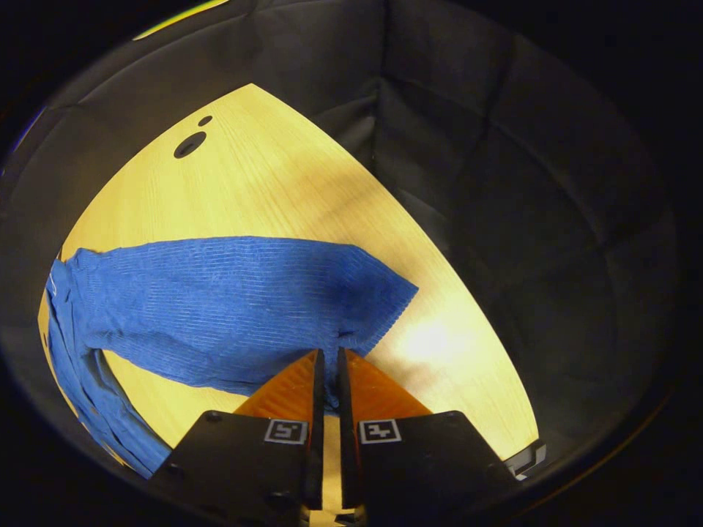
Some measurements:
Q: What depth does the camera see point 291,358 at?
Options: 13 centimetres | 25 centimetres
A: 13 centimetres
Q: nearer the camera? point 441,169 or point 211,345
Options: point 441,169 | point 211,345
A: point 211,345
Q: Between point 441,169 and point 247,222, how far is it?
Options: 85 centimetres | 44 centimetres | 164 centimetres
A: 44 centimetres
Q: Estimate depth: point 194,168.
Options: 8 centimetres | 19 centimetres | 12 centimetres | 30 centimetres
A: 19 centimetres
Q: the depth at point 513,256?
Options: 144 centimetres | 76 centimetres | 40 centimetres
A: 40 centimetres
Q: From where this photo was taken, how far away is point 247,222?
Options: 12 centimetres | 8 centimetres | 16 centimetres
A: 16 centimetres
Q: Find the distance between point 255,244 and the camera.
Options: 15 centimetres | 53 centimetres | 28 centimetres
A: 15 centimetres
